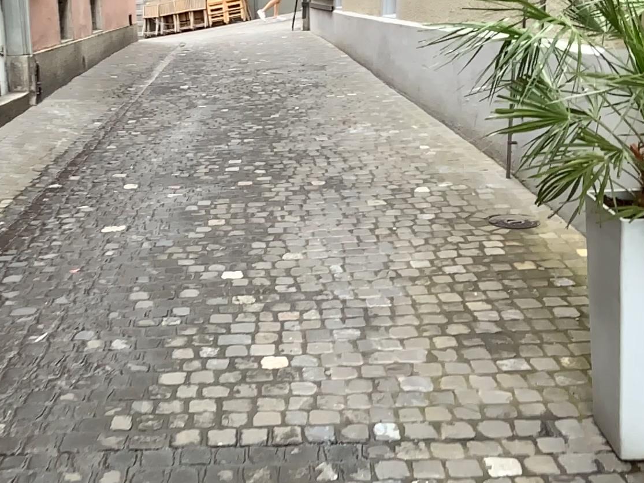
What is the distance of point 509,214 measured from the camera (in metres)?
4.97

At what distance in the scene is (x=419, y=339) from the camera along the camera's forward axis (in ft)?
11.3

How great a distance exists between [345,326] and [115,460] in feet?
3.80

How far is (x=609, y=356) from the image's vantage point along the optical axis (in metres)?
2.61

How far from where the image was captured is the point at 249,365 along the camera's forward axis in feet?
10.7

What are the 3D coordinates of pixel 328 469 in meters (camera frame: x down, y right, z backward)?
(0.64, 0.01, -2.64)

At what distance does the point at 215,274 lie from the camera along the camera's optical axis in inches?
162

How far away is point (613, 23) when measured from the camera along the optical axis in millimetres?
2322

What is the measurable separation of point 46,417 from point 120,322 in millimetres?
756

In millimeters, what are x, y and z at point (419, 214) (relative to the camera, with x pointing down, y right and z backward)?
(-149, 513, -4954)

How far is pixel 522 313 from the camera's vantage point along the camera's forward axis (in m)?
3.65

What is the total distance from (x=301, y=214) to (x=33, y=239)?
4.71 feet

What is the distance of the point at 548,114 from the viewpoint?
247 cm

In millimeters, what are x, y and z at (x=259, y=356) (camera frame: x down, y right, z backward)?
(411, -228, -3308)

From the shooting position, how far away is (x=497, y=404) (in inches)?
117
